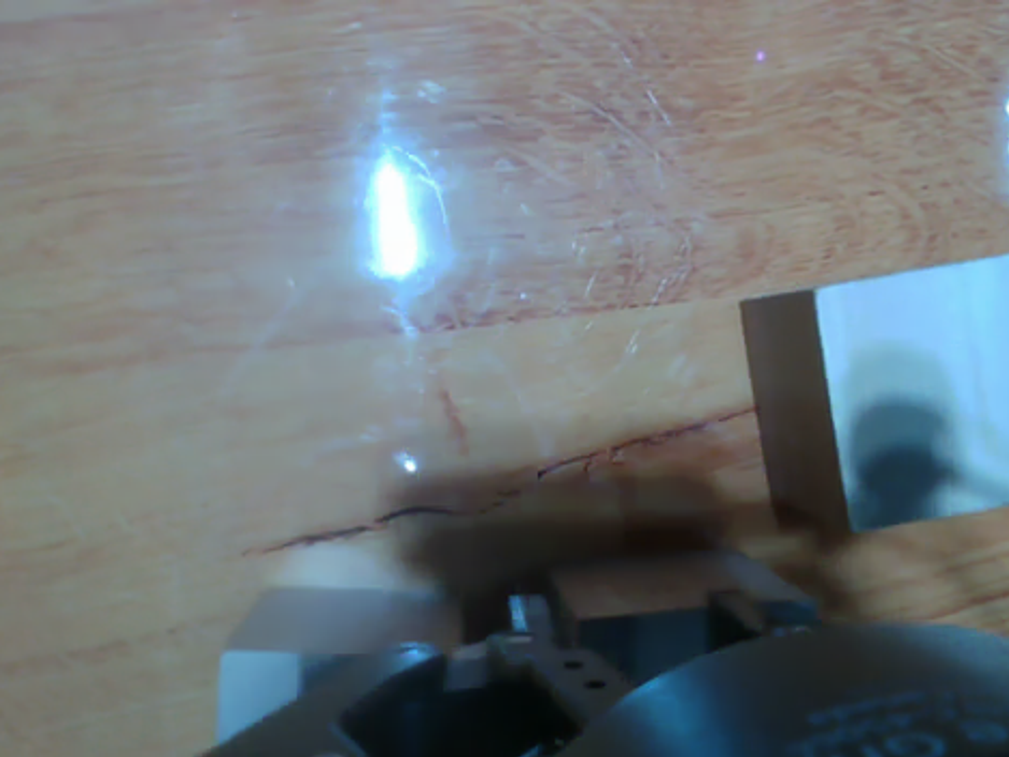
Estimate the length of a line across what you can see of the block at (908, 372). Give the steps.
Physical span ≈ 5.9 cm
Edge pixels: (892, 276), (933, 516)
Span in pixels = sqrt((933 - 892)^2 + (516 - 276)^2) = 243 px
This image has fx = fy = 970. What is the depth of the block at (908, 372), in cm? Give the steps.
Distance = focal length * physical span / span in pixels = 970 * 5.9 / 243 = 23.6 cm
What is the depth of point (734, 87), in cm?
28.8
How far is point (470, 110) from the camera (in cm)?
28.6
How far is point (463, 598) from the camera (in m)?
0.293
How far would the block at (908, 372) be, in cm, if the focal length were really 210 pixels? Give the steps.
Distance = focal length * physical span / span in pixels = 210 * 5.9 / 243 = 5.1 cm
